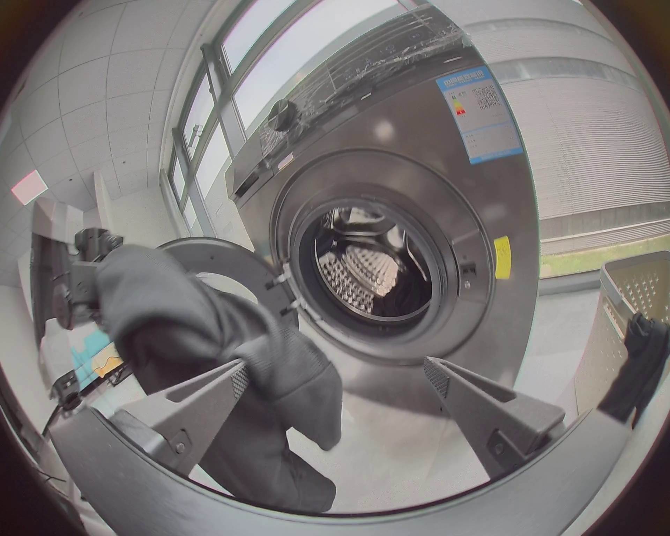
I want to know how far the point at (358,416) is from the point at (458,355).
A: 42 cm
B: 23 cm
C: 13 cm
A
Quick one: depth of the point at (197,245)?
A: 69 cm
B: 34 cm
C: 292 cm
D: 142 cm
B
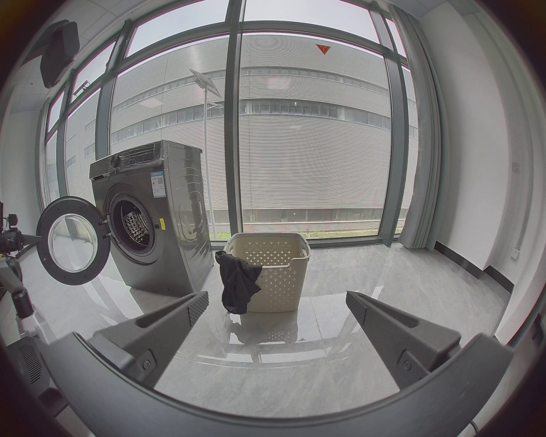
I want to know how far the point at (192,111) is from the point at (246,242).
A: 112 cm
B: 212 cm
A
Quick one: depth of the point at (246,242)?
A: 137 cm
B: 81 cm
B
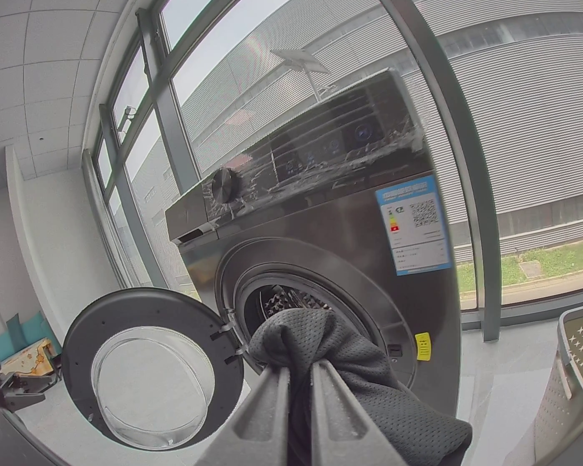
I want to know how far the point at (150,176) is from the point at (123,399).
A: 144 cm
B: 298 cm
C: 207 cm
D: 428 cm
C
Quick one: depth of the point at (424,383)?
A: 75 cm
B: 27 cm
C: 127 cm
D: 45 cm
B
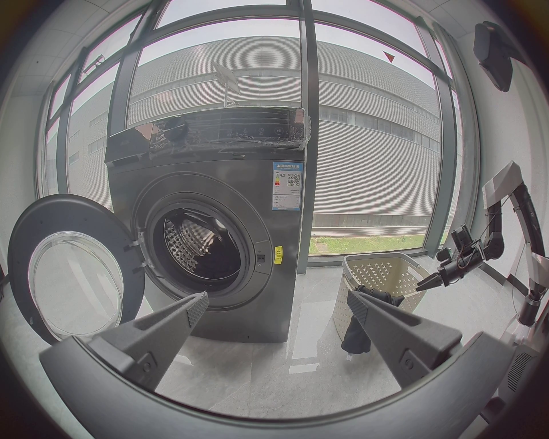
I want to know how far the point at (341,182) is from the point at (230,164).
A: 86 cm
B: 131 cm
A
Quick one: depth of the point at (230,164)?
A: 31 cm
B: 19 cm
A
